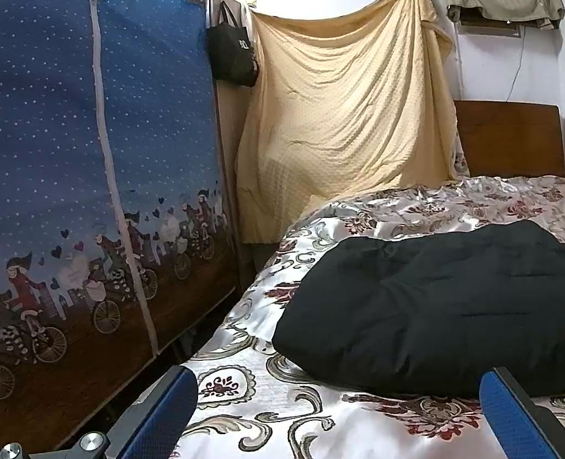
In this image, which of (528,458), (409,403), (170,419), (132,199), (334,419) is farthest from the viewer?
(132,199)

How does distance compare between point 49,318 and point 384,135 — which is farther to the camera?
point 384,135

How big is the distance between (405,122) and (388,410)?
63.62 inches

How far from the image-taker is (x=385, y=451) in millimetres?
169

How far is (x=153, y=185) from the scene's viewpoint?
1028 mm

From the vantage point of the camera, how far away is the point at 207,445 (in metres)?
0.192

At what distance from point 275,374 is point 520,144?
2.043 m

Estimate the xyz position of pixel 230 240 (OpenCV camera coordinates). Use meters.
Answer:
(-0.223, 0.043, 1.455)

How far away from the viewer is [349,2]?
185.5 cm

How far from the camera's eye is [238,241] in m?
1.684

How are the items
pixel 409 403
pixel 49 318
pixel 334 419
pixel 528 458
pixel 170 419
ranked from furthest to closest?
pixel 49 318, pixel 409 403, pixel 334 419, pixel 170 419, pixel 528 458

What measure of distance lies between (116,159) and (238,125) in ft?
2.984

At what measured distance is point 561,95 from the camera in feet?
4.930

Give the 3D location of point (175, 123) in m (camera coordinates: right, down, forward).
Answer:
(-0.395, -0.386, 1.156)

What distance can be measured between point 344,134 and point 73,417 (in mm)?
1577

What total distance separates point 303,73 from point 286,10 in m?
0.691

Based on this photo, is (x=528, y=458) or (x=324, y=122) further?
(x=324, y=122)

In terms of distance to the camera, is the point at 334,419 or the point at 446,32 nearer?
the point at 334,419

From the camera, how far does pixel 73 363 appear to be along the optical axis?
0.689 metres

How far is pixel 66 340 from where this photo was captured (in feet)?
2.240

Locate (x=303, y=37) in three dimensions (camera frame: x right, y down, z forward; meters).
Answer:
(0.078, -1.168, 1.830)

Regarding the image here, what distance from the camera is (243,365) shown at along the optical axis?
319 millimetres

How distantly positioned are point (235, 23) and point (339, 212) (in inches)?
50.93
